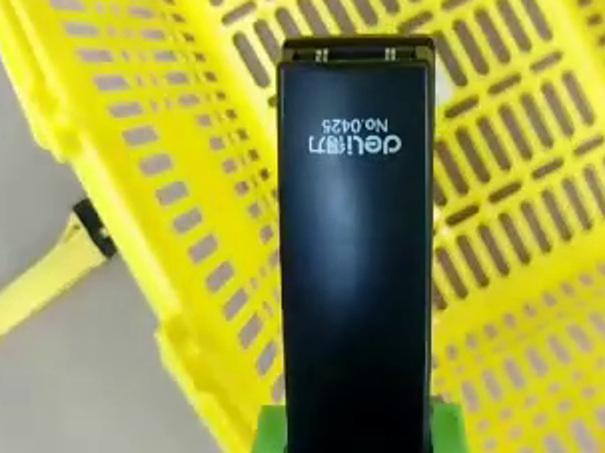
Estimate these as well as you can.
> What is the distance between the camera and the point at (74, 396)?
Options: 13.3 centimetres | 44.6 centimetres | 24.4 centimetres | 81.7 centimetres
44.6 centimetres
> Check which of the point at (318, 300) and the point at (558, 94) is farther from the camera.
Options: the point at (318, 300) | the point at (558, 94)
the point at (558, 94)
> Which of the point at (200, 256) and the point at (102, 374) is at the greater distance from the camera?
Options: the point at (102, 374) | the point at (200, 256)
the point at (102, 374)
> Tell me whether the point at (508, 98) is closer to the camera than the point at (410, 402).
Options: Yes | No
No
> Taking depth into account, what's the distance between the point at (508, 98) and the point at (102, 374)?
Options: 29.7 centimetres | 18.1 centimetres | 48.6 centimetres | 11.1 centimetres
29.7 centimetres
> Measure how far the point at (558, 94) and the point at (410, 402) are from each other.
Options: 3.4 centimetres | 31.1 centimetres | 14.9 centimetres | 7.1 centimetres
31.1 centimetres
